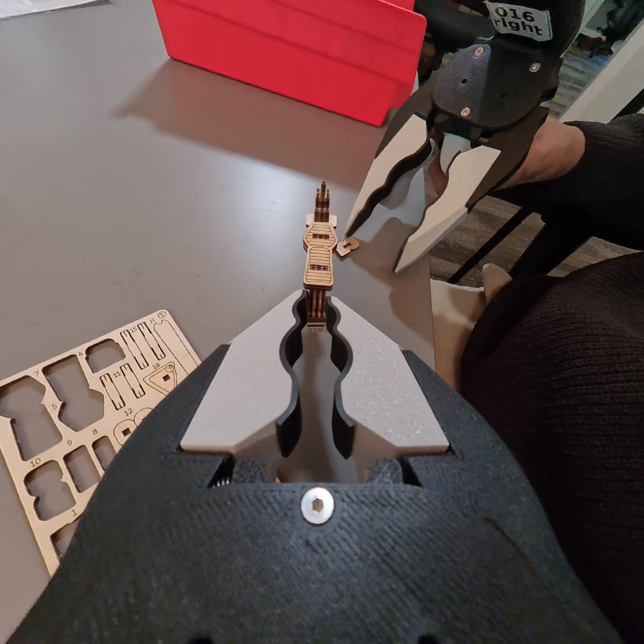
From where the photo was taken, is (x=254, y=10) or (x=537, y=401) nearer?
(x=537, y=401)

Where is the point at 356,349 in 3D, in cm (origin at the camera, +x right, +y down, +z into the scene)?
(1.2, 1.0, 9.5)

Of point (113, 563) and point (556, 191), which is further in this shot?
point (556, 191)

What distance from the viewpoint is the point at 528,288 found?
0.27m

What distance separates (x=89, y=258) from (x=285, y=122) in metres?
0.25

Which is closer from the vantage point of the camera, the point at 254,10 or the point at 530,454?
the point at 530,454

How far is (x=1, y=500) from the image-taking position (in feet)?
0.39

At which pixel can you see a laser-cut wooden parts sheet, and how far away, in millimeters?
(80, 411), 141 millimeters

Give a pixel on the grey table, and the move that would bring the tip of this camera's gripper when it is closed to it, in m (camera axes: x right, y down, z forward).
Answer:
(104, 209), offset (-0.163, -0.070, 0.050)

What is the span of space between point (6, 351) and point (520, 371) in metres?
0.33

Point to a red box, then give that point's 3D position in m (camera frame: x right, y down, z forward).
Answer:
[278, 59], at (-0.048, -0.292, 0.301)

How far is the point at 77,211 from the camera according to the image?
0.645 feet

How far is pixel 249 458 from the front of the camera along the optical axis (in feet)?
0.21

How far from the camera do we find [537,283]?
0.879ft

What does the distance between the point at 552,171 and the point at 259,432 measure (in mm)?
328

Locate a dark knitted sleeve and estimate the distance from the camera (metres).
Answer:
(557, 383), 0.185 metres

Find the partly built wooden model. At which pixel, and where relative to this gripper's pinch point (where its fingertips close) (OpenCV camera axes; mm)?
[319, 254], offset (-2, -21, -10)

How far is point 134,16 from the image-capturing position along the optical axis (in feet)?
1.14

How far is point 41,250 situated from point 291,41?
1.020ft

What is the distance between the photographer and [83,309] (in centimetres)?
16.5

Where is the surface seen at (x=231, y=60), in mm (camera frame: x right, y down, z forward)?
(-104, -299, 309)

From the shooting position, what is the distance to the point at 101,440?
137 millimetres
